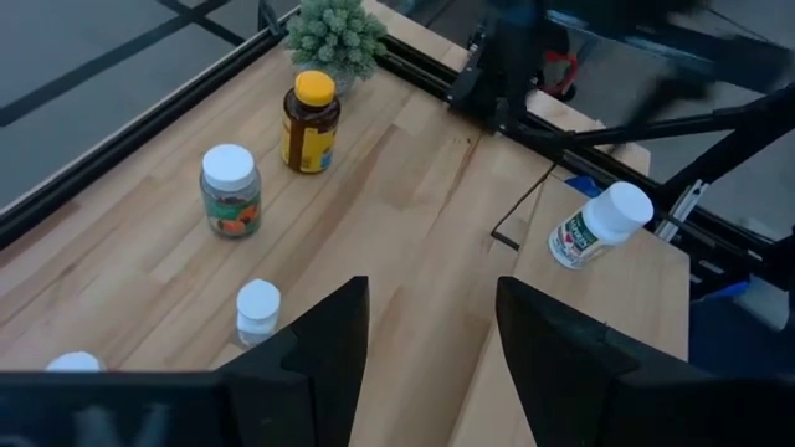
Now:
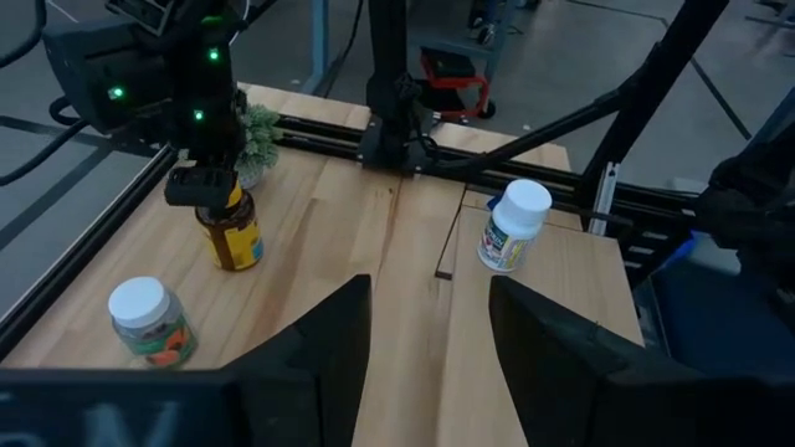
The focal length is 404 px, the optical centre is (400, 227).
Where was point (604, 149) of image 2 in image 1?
[699, 164]
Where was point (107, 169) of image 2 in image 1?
[183, 40]
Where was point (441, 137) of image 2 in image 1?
[532, 103]
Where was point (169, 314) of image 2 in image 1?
[251, 189]
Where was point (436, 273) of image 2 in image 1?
[493, 233]
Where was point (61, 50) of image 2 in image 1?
moved
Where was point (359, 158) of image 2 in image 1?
[448, 98]
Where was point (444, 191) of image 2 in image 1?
[516, 156]
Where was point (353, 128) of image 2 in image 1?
[448, 67]
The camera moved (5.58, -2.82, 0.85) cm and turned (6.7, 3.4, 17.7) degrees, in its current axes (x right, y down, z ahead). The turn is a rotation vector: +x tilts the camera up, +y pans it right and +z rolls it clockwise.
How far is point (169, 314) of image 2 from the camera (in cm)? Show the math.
Same point in image 1: (251, 189)
Lens distortion: small
Corrected for the turn = (251, 189) rotated by (-6.7, -3.4, -17.7) degrees = (226, 287)
Shift in x = 226 − 169 = 57 px
Pixels from centre = 226 − 400 = -174 px
Depth = (focal length × move right − pixels from centre × move ahead) / shift = (404 × 5.58 − (-174) × 0.85) / 57 = (2254.32 − (-147.9)) / 57 = 2402.22 / 57 = 42.1 cm
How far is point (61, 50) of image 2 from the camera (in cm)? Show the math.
Same point in image 1: it moved, so can't triangulate
Depth ≈ 27.2 cm
